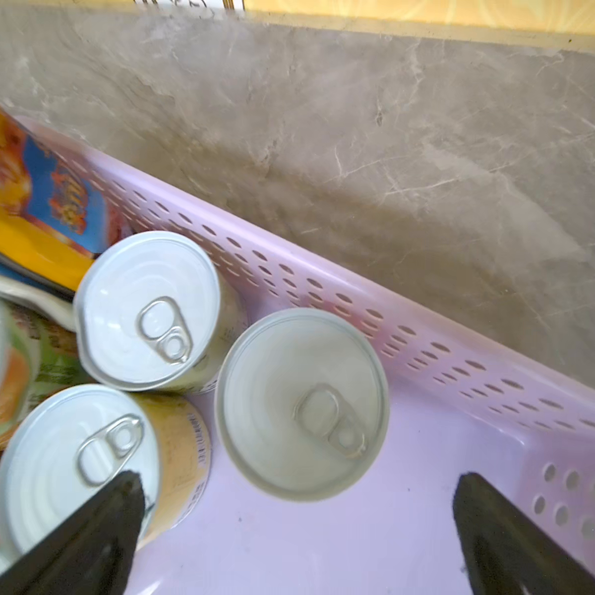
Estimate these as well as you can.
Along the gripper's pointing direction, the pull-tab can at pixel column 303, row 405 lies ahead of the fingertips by 0.049m.
